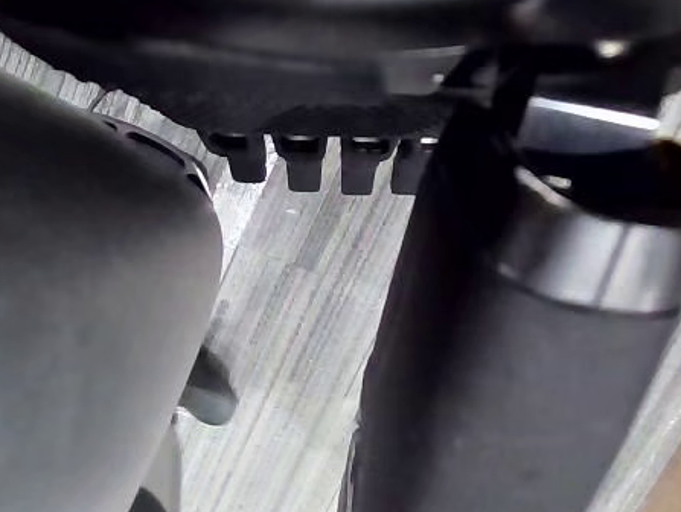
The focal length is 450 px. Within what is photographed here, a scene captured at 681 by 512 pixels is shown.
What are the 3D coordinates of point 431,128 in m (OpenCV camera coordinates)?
(0.013, -0.019, 0.068)

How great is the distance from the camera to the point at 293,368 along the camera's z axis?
0.742 metres

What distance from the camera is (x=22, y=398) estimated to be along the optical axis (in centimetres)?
6.8

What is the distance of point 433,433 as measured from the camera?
6.1cm

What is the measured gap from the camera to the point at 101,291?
8.0cm

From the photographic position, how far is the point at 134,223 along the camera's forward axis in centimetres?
8.8

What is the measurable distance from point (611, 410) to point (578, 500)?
1.8 centimetres

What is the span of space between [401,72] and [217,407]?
72.2cm

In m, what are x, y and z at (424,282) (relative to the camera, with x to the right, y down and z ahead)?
(0.011, 0.004, 0.059)

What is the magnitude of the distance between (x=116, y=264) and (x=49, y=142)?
0.023 m

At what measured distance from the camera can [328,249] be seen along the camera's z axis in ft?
2.295

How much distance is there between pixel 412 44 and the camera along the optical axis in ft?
0.153

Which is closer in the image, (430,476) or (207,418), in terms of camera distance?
(430,476)

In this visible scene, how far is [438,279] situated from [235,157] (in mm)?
72

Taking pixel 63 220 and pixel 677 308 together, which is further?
pixel 63 220

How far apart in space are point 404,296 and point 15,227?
0.194 ft

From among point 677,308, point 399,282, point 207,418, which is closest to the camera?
point 677,308

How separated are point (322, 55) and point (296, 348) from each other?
2.329ft

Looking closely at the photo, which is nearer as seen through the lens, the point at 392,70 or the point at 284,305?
the point at 392,70

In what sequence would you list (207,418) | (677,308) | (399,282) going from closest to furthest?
(677,308), (399,282), (207,418)

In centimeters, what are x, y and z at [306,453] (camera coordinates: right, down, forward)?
(-5.8, 34.8, 79.7)

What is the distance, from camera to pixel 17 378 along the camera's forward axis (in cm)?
6.8

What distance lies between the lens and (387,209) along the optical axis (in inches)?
27.74
